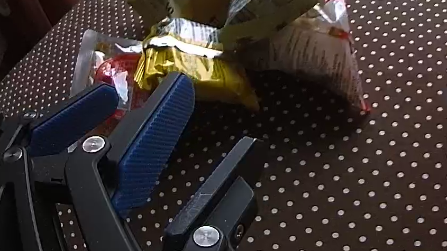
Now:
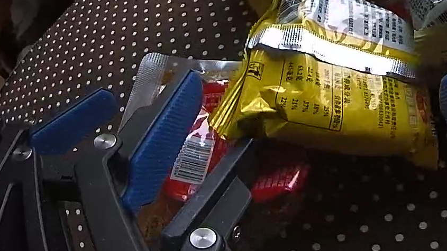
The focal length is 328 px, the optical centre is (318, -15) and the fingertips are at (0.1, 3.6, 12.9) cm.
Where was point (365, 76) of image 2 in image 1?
[204, 58]
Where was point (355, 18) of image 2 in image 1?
[196, 32]
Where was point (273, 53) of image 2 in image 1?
[157, 48]
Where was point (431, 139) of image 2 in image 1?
[250, 91]
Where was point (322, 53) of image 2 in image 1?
[181, 47]
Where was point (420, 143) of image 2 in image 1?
[242, 91]
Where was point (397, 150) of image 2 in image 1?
[231, 96]
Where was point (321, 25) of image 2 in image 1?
[178, 35]
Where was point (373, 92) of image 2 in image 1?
[209, 65]
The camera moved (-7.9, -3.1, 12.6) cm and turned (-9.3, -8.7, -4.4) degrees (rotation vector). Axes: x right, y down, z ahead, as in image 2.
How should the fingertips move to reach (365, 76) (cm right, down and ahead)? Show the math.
Match in image 1: (204, 58)
Lens distortion: too large to triangulate
Depth ≈ 11.9 cm
Right of the camera = (x - centre x) × depth / focal length = (365 - 318) × 11.9 / 328 = 1.7 cm
Down from the camera = (y - centre y) × depth / focal length = (76 - (-15)) × 11.9 / 328 = 3.3 cm
From the fingertips = (right, down, depth) - fingertips = (1.7, 3.3, 11.9) - (0.1, 3.6, 12.9) = (1.6, -0.3, -1.0) cm
Between the fingers? yes
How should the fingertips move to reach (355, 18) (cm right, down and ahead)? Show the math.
Match in image 1: (196, 32)
Lens distortion: too large to triangulate
Depth ≈ 13.6 cm
Right of the camera = (x - centre x) × depth / focal length = (355 - 318) × 13.6 / 328 = 1.5 cm
Down from the camera = (y - centre y) × depth / focal length = (18 - (-15)) × 13.6 / 328 = 1.4 cm
From the fingertips = (right, down, depth) - fingertips = (1.5, 1.4, 13.6) - (0.1, 3.6, 12.9) = (1.4, -2.2, 0.7) cm
Between the fingers? no
